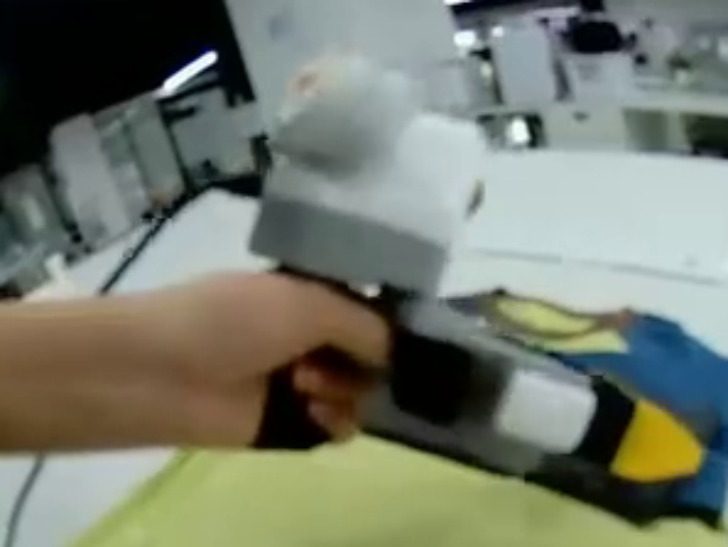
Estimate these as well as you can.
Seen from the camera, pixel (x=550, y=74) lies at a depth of 2.28 metres.
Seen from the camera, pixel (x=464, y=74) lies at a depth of 2.58 metres.
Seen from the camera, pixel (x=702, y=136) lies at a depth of 2.62 metres.
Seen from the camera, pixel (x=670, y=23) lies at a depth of 4.73 metres.
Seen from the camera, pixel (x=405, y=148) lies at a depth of 0.16 metres.
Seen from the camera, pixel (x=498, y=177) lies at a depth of 0.94 metres.
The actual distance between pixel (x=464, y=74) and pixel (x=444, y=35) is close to 0.82 metres.
